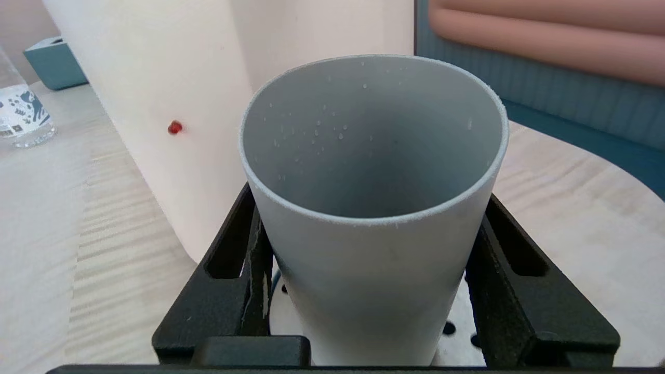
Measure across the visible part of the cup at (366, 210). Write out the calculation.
Physical size: about 5.2 cm
Opposite edges: (257, 210), (484, 210)
Size in the image = 484 - 257 = 227 px
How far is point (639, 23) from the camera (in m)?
0.707
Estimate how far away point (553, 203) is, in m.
0.283
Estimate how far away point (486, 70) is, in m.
1.121
